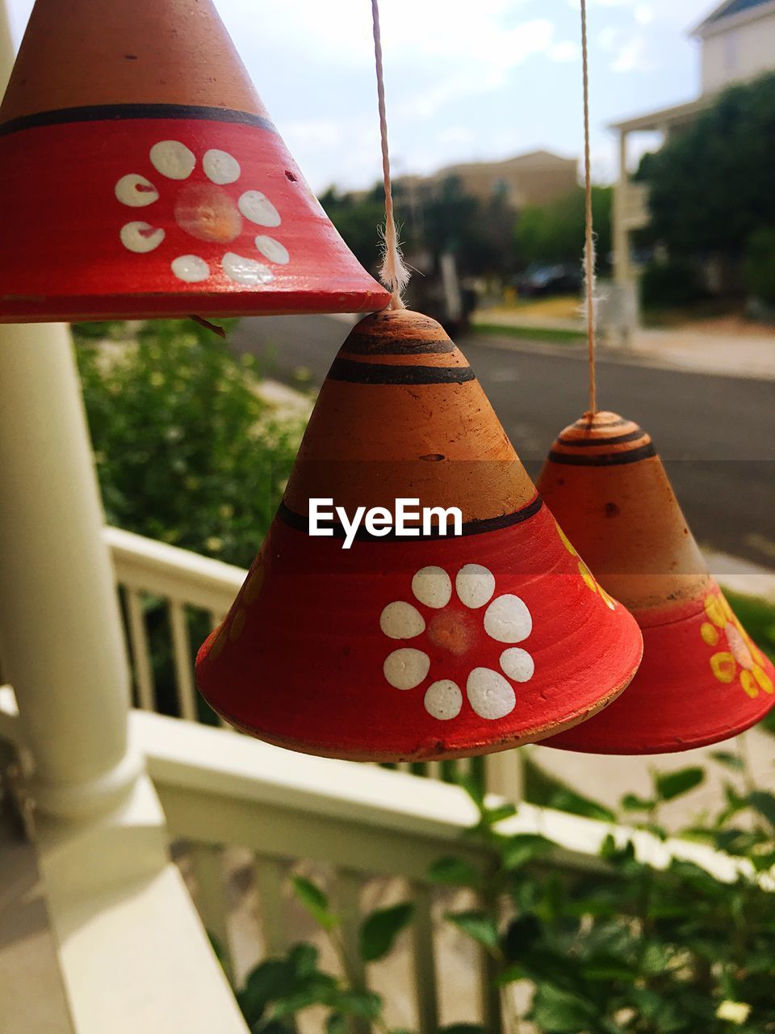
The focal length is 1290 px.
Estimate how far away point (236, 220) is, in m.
1.00
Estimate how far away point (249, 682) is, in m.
1.03
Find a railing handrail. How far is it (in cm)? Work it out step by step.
Position in the image: (375, 800)
Endpoints: (137, 742), (773, 882)
Span in the image = sqrt((773 - 137)^2 + (882 - 742)^2) = 651 px
Real span ≈ 90.0 cm
Depth = focal length * real span / span in the image = 1290 * 90.0 / 651 = 178.3 cm
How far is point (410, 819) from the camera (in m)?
1.78
